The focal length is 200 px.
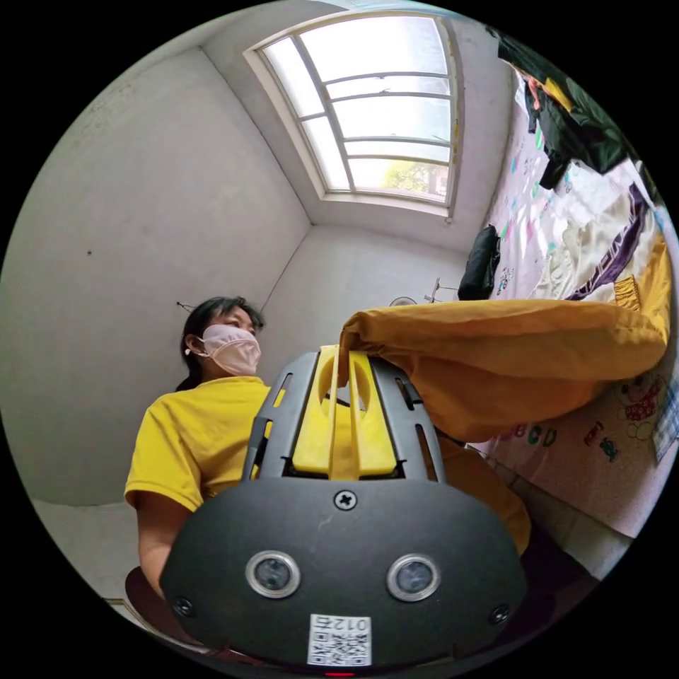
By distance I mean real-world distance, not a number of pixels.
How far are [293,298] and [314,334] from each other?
0.672 m

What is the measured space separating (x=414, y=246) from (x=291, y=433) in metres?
2.958

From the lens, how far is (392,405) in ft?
0.256

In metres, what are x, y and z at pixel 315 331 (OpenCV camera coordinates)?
(-0.344, -0.185, 2.687)

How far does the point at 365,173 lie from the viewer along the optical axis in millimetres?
1939

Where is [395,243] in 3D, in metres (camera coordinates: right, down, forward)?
(0.780, -1.438, 2.545)

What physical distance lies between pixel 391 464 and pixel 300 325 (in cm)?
278.2

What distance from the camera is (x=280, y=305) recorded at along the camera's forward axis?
2.888 metres

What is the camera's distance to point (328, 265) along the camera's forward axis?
280.6 centimetres

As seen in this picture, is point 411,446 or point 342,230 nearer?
point 411,446

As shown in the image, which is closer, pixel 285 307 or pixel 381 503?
pixel 381 503

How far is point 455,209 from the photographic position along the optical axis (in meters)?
1.659

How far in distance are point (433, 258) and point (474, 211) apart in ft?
2.863

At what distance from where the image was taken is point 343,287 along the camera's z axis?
8.812ft

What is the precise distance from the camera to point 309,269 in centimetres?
287.9

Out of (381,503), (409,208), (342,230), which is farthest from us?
(342,230)

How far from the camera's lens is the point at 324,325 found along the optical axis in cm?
266.4

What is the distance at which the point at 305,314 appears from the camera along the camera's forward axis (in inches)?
108.91

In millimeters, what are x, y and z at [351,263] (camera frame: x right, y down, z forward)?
(158, -1170, 2709)

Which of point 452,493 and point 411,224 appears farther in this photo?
point 411,224

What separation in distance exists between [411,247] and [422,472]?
2947 millimetres

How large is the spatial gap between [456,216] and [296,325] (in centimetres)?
250.1

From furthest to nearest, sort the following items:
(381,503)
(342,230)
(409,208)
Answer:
1. (342,230)
2. (409,208)
3. (381,503)
